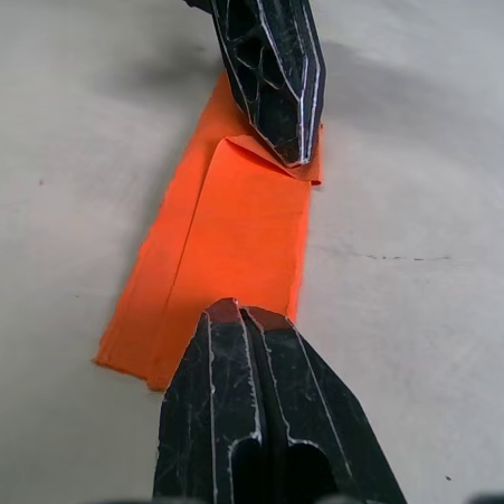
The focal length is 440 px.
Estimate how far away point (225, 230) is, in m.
0.121
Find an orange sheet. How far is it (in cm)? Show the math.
Position in the image: (227, 234)
Edges: (158, 218), (299, 281)
Apparent span = sqrt((299 - 158)**2 + (281 - 218)**2) = 154 px
Real span ~ 4.2 cm
Depth = focal length * real span / apparent span = 440 * 4.2 / 154 = 12.0 cm
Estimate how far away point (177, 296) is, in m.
0.109
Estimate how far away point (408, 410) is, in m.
0.100
